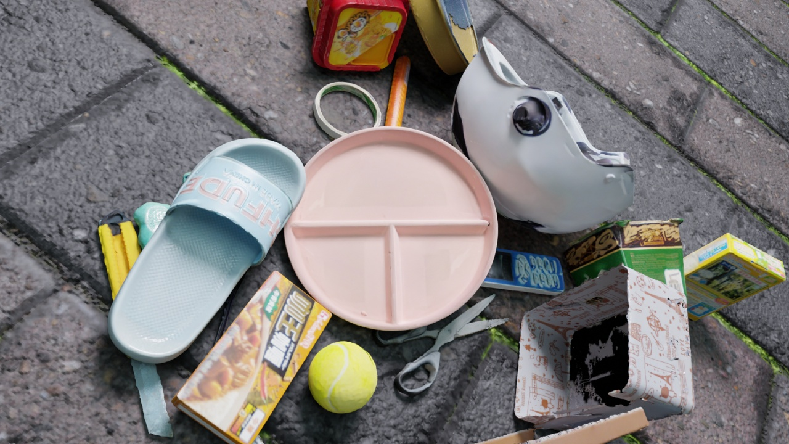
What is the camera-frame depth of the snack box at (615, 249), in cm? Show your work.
Opposite edges: (563, 258), (683, 255)
Physical size parallel to the image plane: about 14.9 cm
Size in the image = sqrt((683 - 563)^2 + (258 - 255)^2) = 120 px
Focal length: about 570 px
Depth = focal length * physical size / size in the image = 570 * 14.9 / 120 = 70.8 cm
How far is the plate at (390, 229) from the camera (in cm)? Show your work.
Opposite edges: (283, 230), (498, 230)
Physical size parallel to the image plane: about 23.4 cm
Size in the image = 498 - 283 = 215 px
Depth = focal length * physical size / size in the image = 570 * 23.4 / 215 = 62.0 cm
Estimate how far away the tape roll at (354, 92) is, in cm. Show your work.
Opposite edges: (313, 111), (381, 111)
Physical size parallel to the image plane: about 8.6 cm
Size in the image = 381 - 313 = 68 px
Depth = focal length * physical size / size in the image = 570 * 8.6 / 68 = 72.1 cm
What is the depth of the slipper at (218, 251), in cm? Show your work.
Opposite edges: (272, 142), (135, 360)
Physical size parallel to the image plane: about 23.8 cm
Size in the image = sqrt((272 - 135)^2 + (360 - 142)^2) = 257 px
Depth = focal length * physical size / size in the image = 570 * 23.8 / 257 = 52.8 cm
